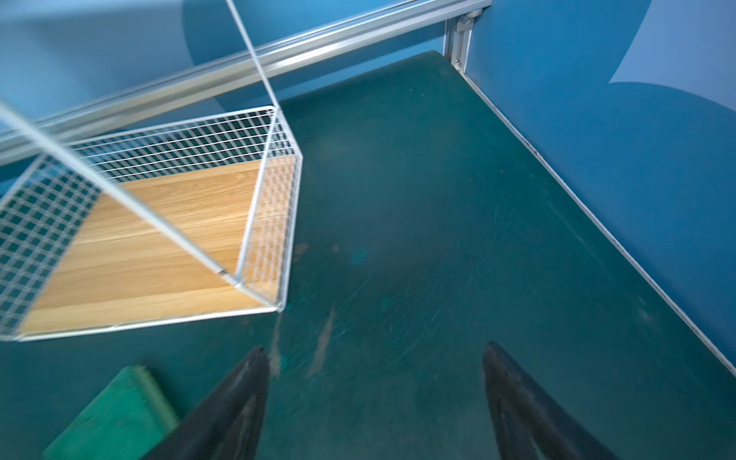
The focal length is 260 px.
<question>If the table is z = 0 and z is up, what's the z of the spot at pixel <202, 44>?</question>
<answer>10.7 cm.</answer>
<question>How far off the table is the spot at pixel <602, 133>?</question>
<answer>5.0 cm.</answer>
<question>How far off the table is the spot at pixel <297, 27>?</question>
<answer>9.6 cm.</answer>
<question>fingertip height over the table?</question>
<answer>15.0 cm.</answer>
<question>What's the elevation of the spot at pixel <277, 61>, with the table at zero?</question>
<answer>7.6 cm.</answer>
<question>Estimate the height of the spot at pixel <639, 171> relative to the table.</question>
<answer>4.9 cm.</answer>
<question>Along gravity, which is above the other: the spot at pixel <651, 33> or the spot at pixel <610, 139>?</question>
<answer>The spot at pixel <651, 33>.</answer>
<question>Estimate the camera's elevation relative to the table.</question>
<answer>25.7 cm.</answer>
